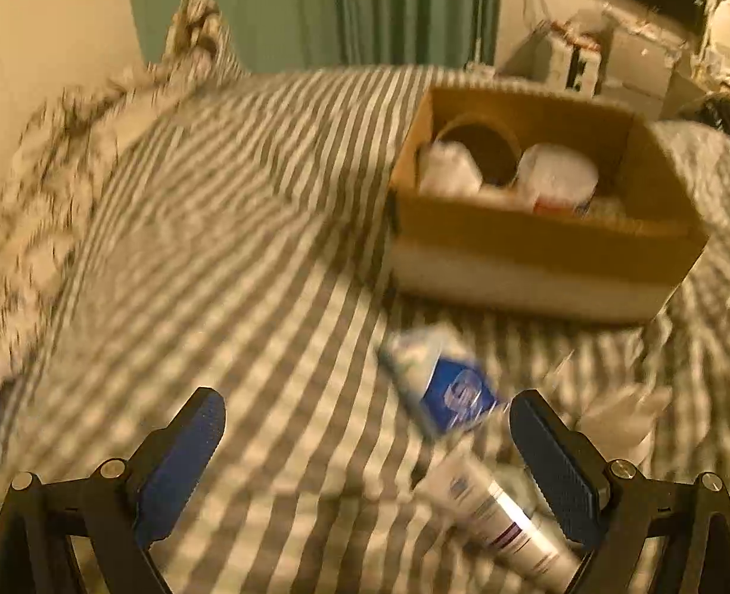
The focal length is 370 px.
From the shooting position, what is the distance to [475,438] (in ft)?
0.714

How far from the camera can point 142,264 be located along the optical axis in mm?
224

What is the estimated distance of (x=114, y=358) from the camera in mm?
155

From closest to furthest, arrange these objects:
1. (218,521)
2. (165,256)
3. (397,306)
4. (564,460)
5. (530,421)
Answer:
(564,460) < (530,421) < (218,521) < (165,256) < (397,306)

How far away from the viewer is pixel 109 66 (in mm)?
482

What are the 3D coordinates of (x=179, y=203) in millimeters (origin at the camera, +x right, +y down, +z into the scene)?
(-174, -87, 306)

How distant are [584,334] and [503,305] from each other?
6.9cm

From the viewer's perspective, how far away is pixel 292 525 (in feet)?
0.430

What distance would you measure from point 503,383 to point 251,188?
30.8 centimetres

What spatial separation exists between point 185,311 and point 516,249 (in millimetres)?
199

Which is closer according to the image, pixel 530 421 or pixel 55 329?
pixel 530 421

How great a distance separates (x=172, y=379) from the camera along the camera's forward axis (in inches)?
6.08

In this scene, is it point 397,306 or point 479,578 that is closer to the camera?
point 479,578

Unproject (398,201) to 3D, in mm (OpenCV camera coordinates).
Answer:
(20, -57, 213)

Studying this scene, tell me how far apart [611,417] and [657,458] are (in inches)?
2.91

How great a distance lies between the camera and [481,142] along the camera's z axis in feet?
1.061

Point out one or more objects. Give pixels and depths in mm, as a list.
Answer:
- box (542, 246): 202 mm
- tube (494, 514): 156 mm

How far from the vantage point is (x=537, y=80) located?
1556 mm
